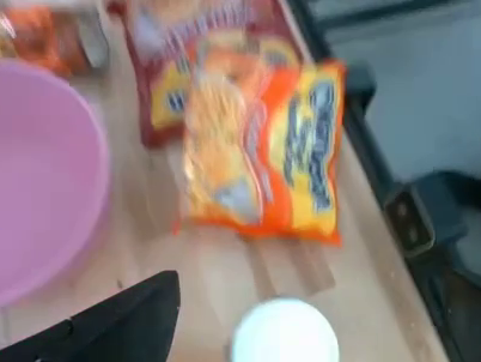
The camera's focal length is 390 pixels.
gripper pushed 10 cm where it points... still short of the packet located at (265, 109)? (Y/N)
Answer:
Y
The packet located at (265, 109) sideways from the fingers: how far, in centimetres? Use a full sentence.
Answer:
With respect to the gripper tips, the lateral displacement of the packet located at (265, 109) is 2 cm to the left.
